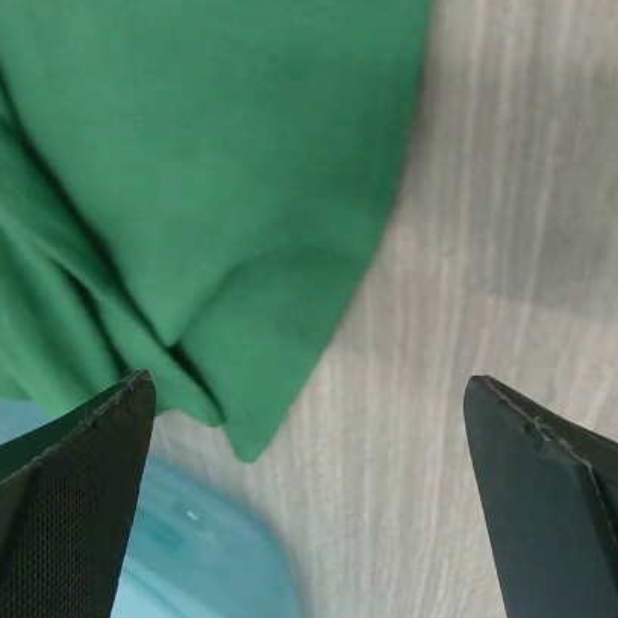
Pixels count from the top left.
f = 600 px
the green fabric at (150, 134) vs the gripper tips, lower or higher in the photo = higher
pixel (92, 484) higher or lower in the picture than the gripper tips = lower
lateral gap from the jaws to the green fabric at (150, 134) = 58 millimetres to the left
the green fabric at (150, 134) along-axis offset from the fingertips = 99 millimetres
